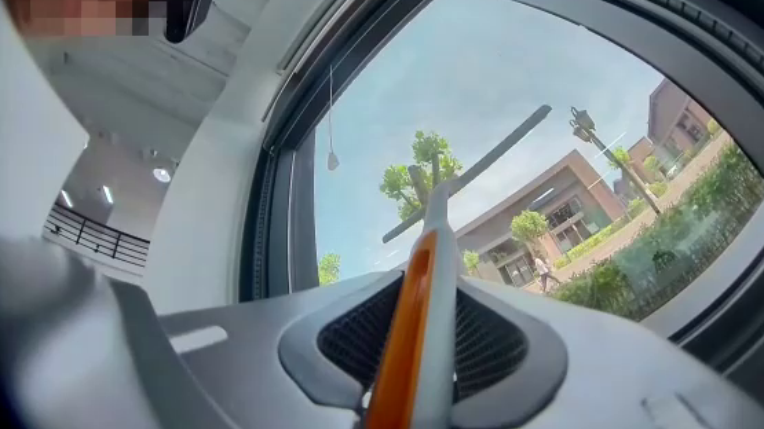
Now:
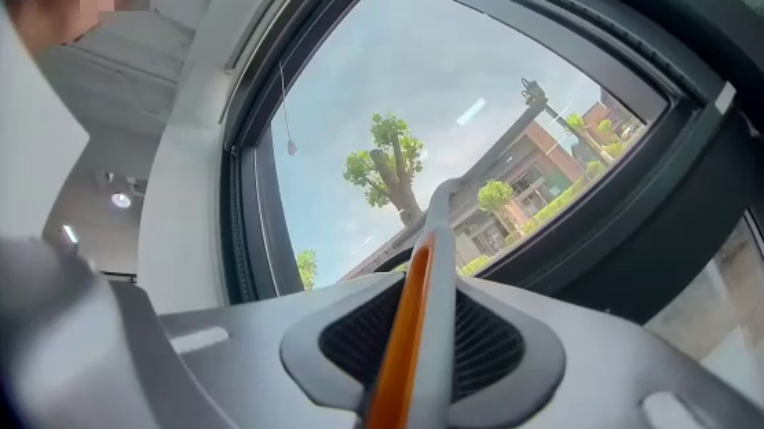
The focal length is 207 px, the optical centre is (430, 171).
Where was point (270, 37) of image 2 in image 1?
[323, 41]
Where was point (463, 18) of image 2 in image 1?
[548, 30]
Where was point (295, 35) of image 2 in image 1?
[349, 39]
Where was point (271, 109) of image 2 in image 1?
[317, 114]
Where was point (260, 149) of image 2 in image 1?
[300, 152]
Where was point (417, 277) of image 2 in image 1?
on the gripper
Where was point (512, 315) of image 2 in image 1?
on the gripper
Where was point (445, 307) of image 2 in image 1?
on the gripper
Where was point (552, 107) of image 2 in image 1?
moved
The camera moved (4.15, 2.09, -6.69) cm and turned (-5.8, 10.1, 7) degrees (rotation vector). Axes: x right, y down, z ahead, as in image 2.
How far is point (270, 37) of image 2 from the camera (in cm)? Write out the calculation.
Same point in image 1: (323, 41)
Lens distortion: too large to triangulate
Depth ≈ 54.6 cm
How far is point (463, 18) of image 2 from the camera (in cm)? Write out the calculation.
Same point in image 1: (548, 30)
Lens distortion: too large to triangulate
Depth ≈ 30.2 cm
